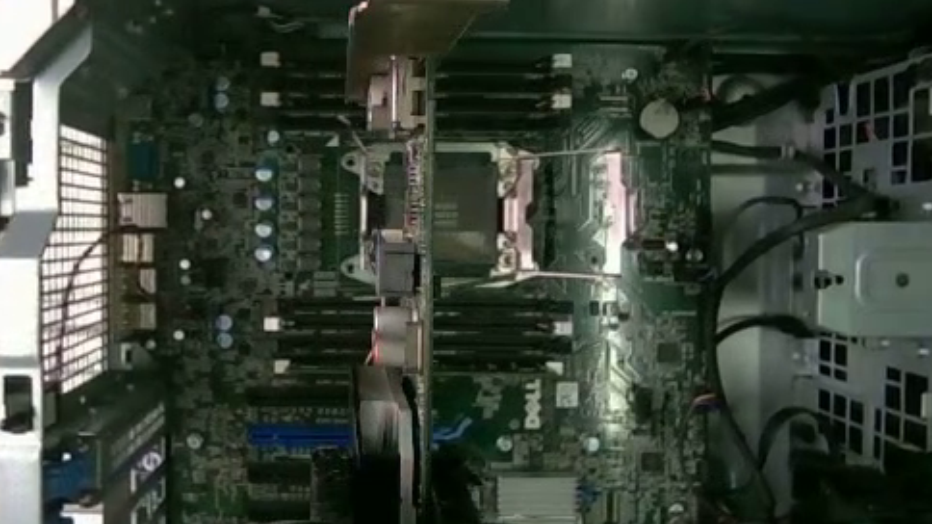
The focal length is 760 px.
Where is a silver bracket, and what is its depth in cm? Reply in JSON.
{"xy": [888, 278], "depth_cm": 31.5}
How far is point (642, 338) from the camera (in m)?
0.398
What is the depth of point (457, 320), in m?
0.398
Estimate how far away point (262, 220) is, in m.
0.400
